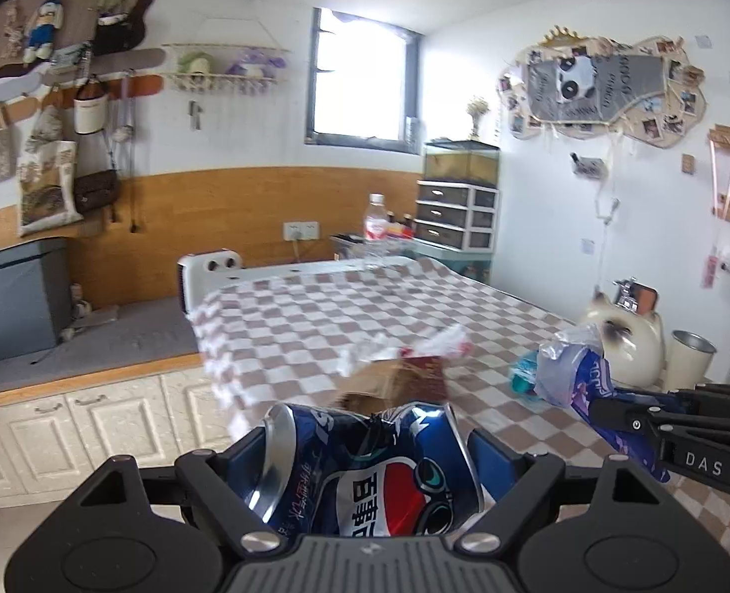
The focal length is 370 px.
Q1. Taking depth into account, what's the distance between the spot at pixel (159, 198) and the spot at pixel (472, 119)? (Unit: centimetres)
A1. 137.7 cm.

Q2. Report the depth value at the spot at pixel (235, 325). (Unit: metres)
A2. 0.633 m.

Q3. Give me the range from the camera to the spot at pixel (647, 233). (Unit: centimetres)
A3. 97.4 cm.

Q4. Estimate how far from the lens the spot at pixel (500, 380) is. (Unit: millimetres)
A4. 479 mm.

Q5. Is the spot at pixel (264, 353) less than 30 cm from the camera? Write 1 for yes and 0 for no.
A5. 0

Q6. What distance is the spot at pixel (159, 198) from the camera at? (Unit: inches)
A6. 53.9 in.

